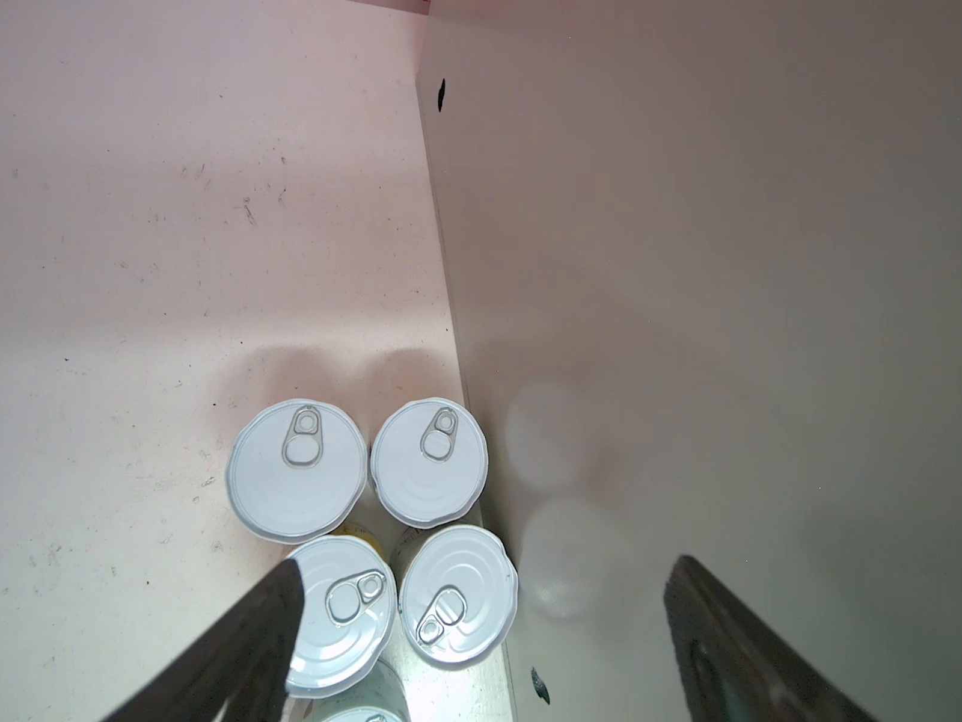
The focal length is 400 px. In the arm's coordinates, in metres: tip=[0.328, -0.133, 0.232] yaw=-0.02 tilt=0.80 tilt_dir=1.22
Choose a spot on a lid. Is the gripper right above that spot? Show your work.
Lid: pixel (297, 467)
Going straight down, the gripper lands at: (393, 523)
Offset right in the image ≈ -0.056 m
Offset up in the image ≈ 0.029 m
Image right, in the arm's axes = (cos(yaw), sin(yaw)) = (cos(-0.02), sin(-0.02)) = (1.000, -0.020)
Image up, in the arm's axes = (-sin(yaw), cos(yaw)) = (0.020, 1.000)
Move = offset right * image right + offset up * image up = -0.056 * (1.000, -0.020) + 0.029 * (0.020, 1.000) = (-0.055, 0.030) m
New position = tip + move = (0.328, -0.133) + (-0.055, 0.030) = (0.273, -0.103) m
Distance to move = sqrt((-0.055)^2 + 0.030^2) = 0.063 m
Lined up (within 0.02 m)? 0.063 >= 0.02, so no
